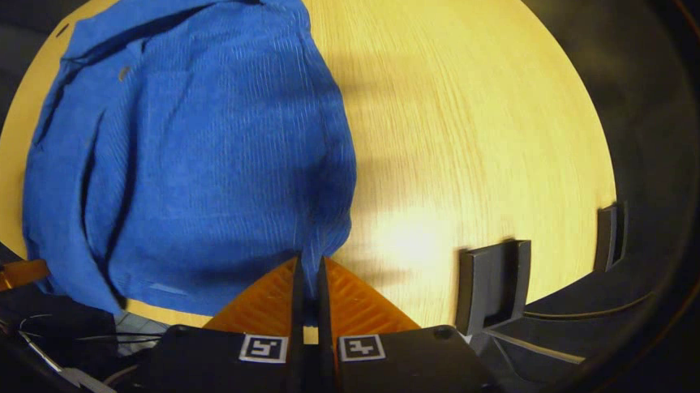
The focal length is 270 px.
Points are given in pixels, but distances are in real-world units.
From point column 194, row 331 to point column 256, row 146 it is 5.2 inches.
The distance between the lens and point column 194, row 331 is 2.6 inches.
Point column 508, row 288 lies at roughly 6.3 inches from the camera.
The distance between the lens and point column 256, row 146 is 6.3 inches.
From where the picture was taken, point column 265, row 63 is about 6.6 inches away.
